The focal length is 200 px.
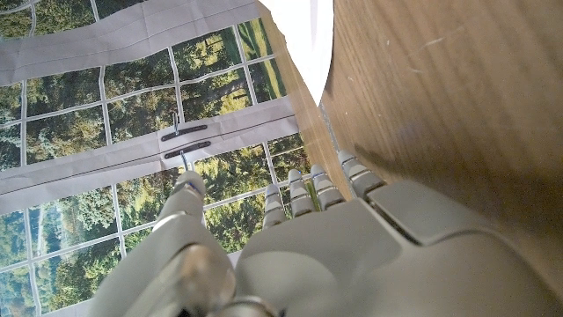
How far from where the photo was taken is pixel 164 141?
1.699 ft

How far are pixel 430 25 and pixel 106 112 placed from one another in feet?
2.284

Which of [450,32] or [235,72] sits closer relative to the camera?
[450,32]

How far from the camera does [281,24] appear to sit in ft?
1.040

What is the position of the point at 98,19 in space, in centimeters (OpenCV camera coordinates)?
(-54.4, -40.2, 59.9)

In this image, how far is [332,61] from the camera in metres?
0.183

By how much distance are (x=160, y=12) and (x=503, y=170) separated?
787 mm

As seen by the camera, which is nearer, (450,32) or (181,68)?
(450,32)

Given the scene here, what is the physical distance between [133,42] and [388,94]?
740 mm

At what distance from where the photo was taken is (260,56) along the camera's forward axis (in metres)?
0.560

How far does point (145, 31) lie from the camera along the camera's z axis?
584mm

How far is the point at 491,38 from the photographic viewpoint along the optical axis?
63 mm

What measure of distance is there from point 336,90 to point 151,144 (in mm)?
505

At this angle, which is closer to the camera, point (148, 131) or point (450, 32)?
point (450, 32)

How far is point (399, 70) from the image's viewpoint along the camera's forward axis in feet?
0.347

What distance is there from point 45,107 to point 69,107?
61 millimetres

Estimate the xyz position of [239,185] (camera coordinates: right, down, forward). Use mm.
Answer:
(-96, 52, 504)

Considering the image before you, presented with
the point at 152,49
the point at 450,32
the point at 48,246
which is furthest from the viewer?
the point at 152,49

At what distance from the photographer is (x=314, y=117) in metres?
0.328

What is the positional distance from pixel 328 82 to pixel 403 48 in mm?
118

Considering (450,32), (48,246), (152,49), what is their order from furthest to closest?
(152,49), (48,246), (450,32)

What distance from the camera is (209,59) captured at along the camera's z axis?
1.850 ft

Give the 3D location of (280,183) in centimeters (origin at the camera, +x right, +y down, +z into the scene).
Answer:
(0.8, 4.8, 51.1)
